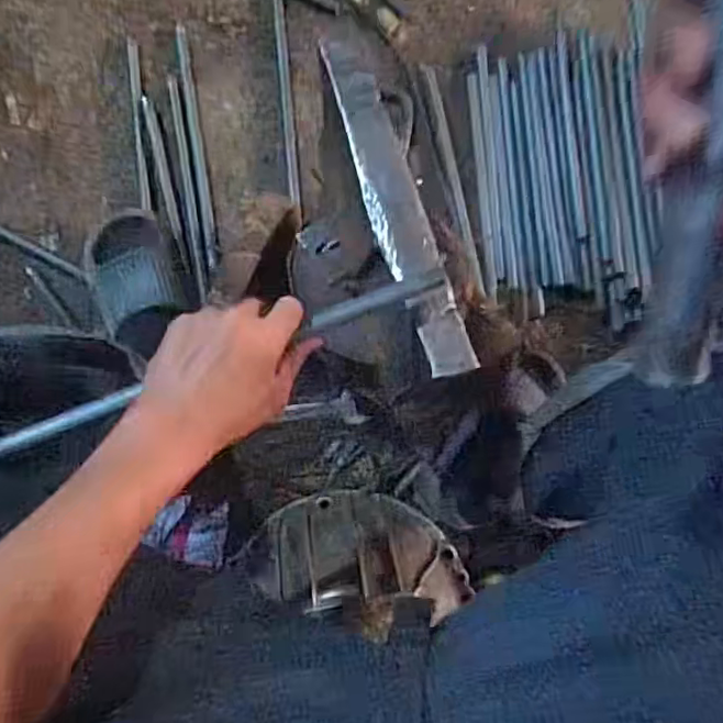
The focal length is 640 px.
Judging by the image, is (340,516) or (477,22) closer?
(340,516)

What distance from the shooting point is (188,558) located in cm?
80.9

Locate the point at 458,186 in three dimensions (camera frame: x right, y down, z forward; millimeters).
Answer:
(135, -243, 893)

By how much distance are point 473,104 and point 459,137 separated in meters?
0.05

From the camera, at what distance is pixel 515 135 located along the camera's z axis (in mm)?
905

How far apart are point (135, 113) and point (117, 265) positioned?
221 millimetres

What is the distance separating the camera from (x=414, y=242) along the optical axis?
520mm

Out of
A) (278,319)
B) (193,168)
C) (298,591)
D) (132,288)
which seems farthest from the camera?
(193,168)

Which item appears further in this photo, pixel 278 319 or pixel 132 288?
pixel 132 288

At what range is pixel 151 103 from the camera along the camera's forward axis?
33.20 inches

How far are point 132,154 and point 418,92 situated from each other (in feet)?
1.30

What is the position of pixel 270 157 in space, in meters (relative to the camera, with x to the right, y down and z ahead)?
(-0.123, -0.276, 0.871)

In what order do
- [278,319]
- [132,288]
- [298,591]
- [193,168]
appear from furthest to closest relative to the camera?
[193,168], [132,288], [298,591], [278,319]

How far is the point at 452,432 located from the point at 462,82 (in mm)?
492

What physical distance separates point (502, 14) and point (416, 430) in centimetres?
61.1

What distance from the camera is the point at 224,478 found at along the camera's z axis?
83.2 cm

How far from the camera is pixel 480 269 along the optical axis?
88.4cm

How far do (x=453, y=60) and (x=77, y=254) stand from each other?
578 millimetres

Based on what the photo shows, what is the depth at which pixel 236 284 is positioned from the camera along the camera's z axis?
68.6 centimetres

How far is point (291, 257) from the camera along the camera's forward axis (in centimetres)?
69.3

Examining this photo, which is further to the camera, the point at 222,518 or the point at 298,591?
the point at 222,518

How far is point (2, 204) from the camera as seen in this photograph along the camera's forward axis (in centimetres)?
82.4

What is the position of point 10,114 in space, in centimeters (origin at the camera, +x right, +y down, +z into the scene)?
(-45.7, -32.1, 84.0)
